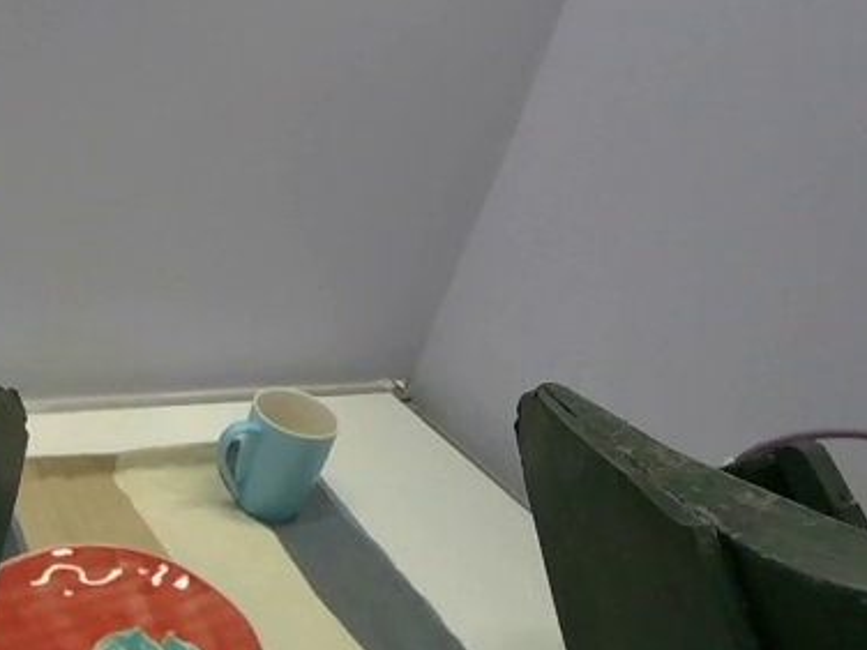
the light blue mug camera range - 80 cm
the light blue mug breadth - 9 cm
